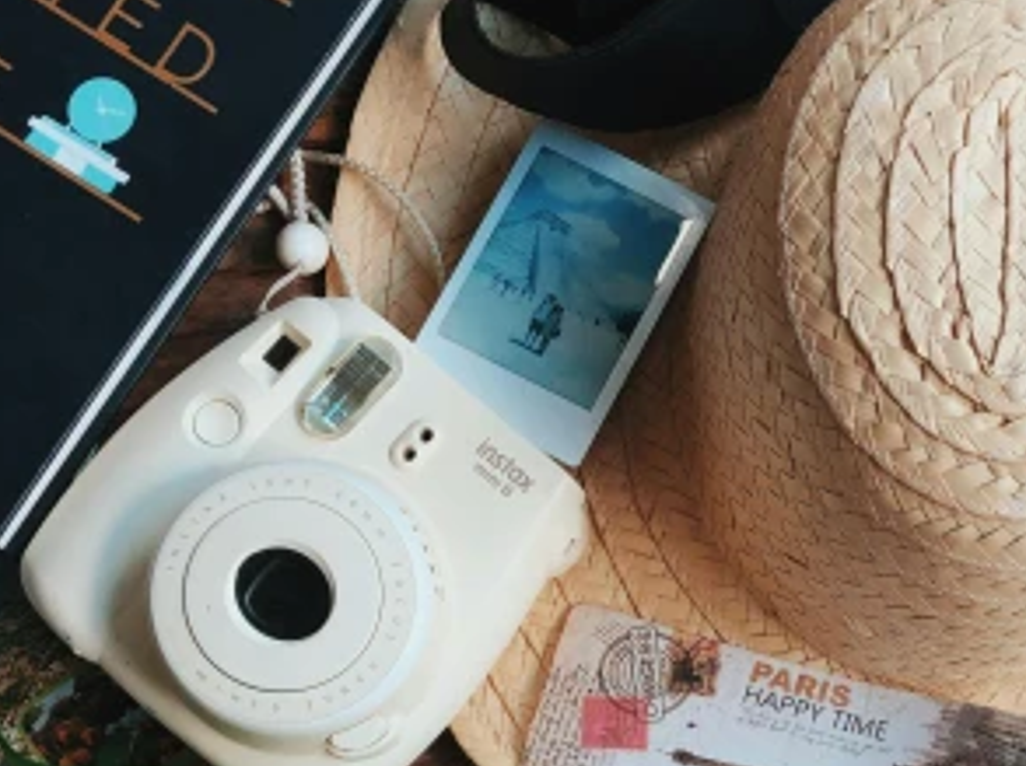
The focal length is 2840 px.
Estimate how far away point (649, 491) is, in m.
0.713
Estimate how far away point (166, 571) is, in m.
0.653
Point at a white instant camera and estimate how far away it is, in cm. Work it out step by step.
Pixel: (306, 550)
Edge pixels: (68, 641), (558, 466)
Apparent size = √((558 − 68)² + (641 − 466)²) = 520 px
Real size ≈ 12.3 cm
Distance from the camera = focal length × real size / apparent size = 2840 × 12.3 / 520 = 67.2 cm
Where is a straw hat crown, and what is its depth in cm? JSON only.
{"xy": [1003, 302], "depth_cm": 59.2}
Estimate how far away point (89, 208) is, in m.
0.682
